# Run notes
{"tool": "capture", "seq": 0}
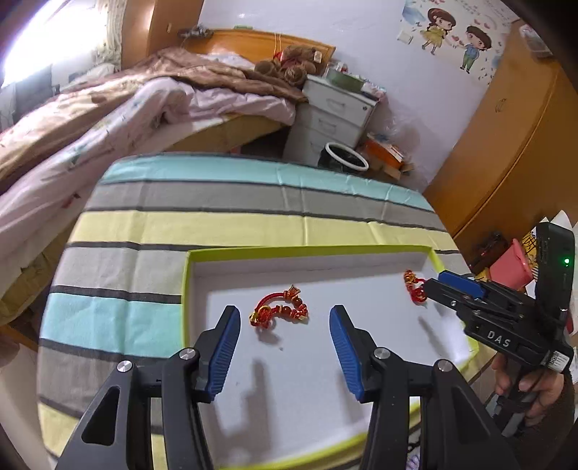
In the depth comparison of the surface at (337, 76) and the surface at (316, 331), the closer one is the surface at (316, 331).
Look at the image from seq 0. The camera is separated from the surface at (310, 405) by 5.3 inches.
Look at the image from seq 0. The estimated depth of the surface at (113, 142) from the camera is 13.6 inches.
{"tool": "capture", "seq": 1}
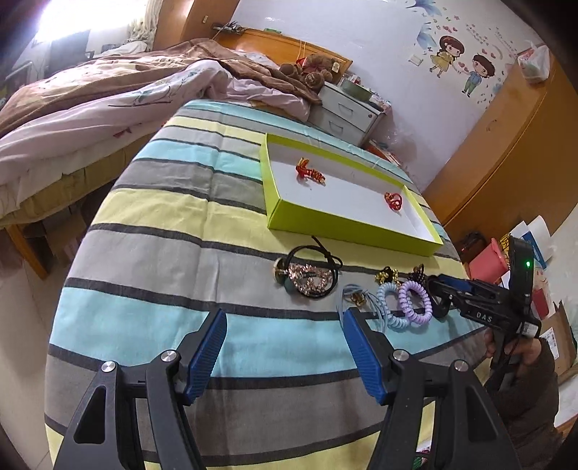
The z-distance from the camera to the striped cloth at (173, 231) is 6.2 inches.
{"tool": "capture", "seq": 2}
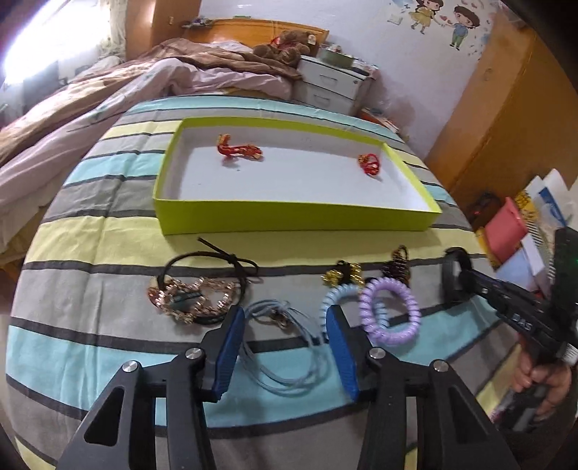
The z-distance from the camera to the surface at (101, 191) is 5.9 inches.
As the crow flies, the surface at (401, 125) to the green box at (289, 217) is 66.6 inches.
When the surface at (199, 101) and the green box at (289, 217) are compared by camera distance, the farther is the surface at (199, 101).
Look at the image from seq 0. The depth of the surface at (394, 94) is 42.7 inches.
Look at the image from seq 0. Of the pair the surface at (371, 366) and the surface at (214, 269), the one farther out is the surface at (214, 269).
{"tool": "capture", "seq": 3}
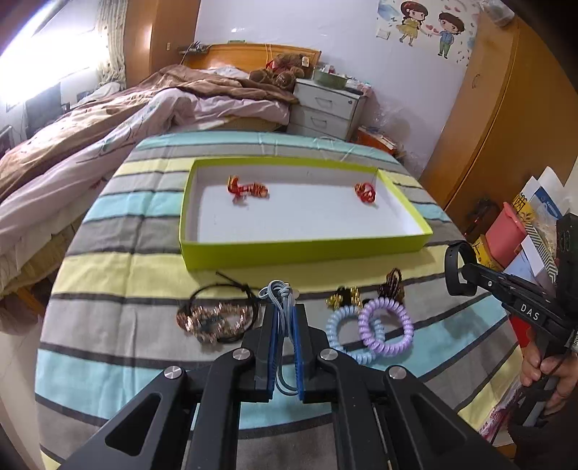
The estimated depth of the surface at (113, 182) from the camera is 9.5 inches.
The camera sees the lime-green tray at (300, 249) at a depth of 7.5 inches.
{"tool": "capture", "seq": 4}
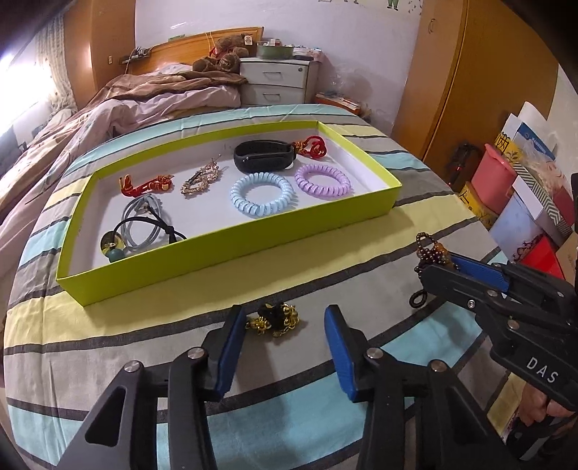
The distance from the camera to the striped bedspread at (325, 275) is 5.8 inches.
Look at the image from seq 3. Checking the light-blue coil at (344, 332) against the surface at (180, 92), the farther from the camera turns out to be the surface at (180, 92).
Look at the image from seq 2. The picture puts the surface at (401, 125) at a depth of 50.9 inches.
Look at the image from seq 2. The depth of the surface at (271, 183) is 8.0 inches.
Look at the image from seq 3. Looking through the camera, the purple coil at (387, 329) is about 6.9 inches away.
